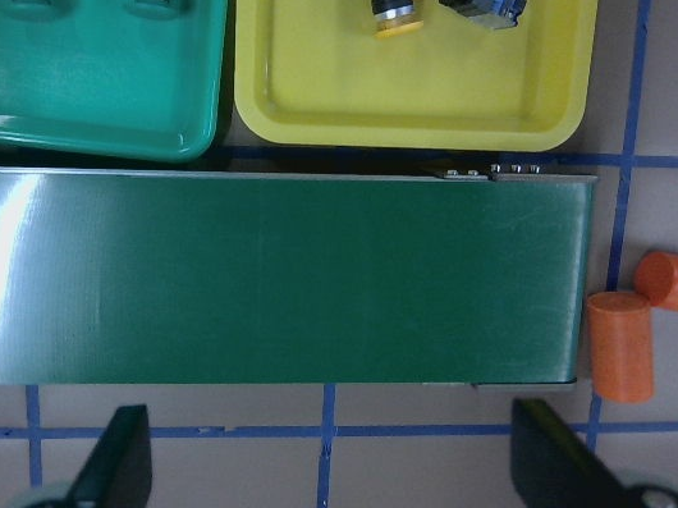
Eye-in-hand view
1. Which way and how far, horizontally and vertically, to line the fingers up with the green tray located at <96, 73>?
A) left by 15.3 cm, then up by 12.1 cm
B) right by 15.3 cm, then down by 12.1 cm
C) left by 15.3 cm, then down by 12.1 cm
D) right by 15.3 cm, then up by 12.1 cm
A
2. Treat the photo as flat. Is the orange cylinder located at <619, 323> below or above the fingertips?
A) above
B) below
A
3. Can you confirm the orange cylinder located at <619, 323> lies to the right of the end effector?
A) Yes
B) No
A
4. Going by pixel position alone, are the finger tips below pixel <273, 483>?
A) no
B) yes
A
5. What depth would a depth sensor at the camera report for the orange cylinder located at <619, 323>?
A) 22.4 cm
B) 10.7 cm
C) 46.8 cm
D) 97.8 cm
C
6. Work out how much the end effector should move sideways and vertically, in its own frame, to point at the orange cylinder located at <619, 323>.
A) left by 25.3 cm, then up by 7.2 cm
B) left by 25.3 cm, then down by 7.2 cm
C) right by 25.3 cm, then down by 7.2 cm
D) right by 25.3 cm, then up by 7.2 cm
C
